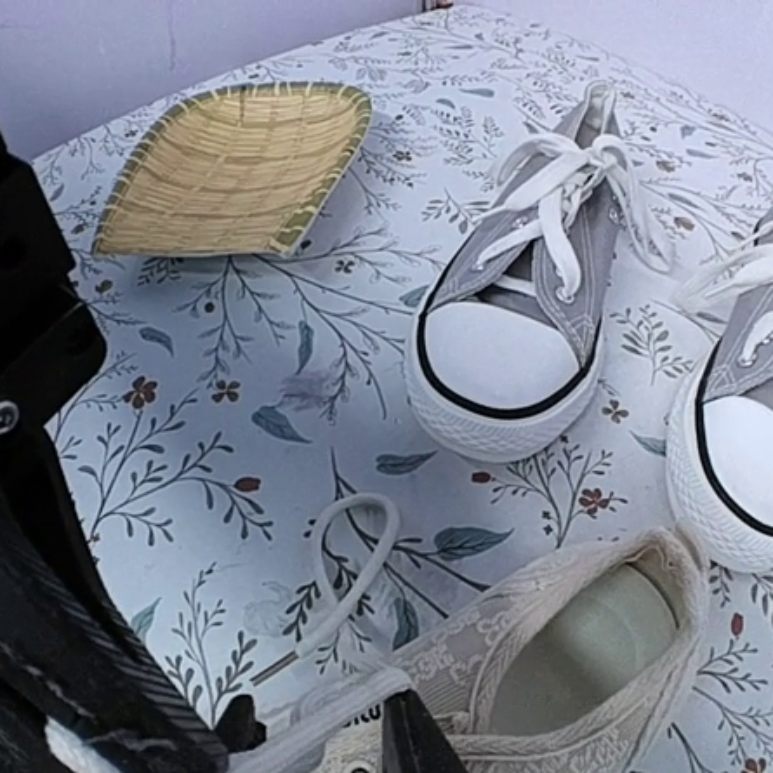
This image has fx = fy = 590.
- If the arm jogs its gripper a bit to the right in the camera image, does that move it away from or toward the shoe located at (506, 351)?
- toward
- If only the shoe can be moved, which way, right or left, should it go in the camera image to line up with the gripper?
- left
